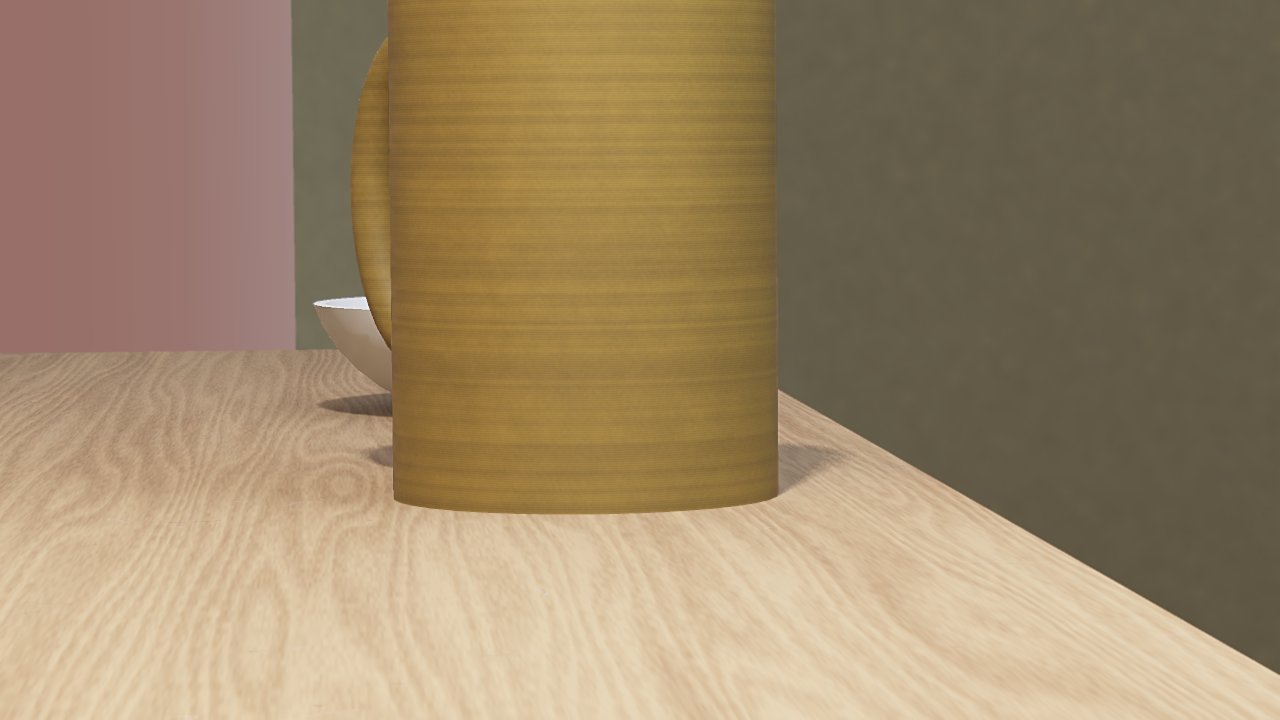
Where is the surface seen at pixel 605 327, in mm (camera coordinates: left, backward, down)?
(6, -708, -6)

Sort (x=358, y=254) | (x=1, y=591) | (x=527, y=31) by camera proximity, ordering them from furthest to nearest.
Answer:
(x=358, y=254), (x=527, y=31), (x=1, y=591)

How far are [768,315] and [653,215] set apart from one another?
37 millimetres

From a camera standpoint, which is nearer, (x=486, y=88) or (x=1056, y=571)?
(x=1056, y=571)

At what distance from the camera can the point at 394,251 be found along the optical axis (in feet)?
2.411

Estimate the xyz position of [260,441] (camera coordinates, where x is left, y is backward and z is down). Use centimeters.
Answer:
(8.8, -88.6, 1.9)

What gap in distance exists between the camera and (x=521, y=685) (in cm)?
49.1

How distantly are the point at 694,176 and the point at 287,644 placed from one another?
204mm

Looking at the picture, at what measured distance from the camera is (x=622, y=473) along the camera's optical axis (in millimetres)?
710

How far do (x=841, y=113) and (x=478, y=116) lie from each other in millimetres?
4421

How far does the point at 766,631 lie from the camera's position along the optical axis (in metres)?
0.542

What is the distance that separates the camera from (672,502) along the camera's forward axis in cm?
71.4

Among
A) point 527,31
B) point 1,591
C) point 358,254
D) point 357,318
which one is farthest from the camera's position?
point 357,318

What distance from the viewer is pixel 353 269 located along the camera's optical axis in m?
6.065

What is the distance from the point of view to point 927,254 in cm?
498.8

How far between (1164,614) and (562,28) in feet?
0.655

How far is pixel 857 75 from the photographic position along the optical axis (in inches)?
200.10

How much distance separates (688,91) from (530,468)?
7.6cm

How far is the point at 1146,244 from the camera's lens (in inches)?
183.89

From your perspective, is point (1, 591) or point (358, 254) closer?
point (1, 591)

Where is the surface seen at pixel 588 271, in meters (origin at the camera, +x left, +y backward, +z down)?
(0.010, -0.707, -0.016)

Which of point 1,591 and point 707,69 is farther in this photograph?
point 707,69

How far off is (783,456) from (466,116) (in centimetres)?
15.3
